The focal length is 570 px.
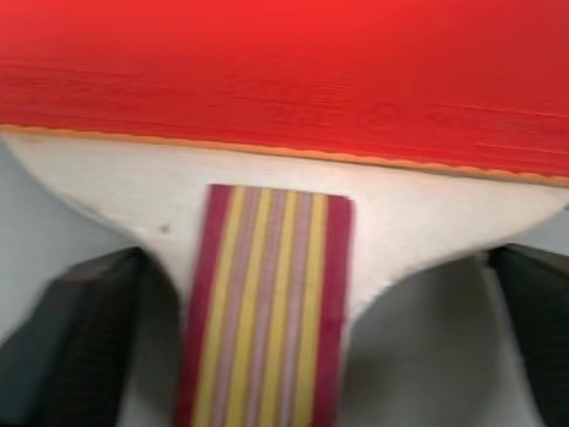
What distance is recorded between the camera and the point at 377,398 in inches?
3.99

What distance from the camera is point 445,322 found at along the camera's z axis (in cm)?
10.9

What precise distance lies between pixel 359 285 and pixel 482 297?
3.3 centimetres

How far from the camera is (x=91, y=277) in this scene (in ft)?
0.27

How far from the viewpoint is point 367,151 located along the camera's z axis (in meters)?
0.10

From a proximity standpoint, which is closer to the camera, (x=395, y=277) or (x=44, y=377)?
(x=44, y=377)

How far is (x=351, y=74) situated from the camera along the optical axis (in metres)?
0.10

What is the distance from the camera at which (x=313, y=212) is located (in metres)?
0.09

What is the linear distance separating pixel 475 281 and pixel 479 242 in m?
0.02

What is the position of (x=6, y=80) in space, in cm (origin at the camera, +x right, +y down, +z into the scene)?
(-5.1, -2.4, 10.1)

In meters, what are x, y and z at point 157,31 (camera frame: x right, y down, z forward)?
(-0.024, -0.034, 0.105)

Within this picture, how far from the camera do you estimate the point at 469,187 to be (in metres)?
0.10

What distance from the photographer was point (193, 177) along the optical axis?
0.10 metres

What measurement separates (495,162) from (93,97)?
0.07m

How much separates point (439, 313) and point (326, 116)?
0.04m

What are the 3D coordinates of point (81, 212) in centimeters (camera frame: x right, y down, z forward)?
(-3.6, 0.0, 9.9)

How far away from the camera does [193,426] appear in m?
0.08

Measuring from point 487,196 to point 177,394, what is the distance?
0.06 metres

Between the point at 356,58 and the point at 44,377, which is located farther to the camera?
the point at 356,58
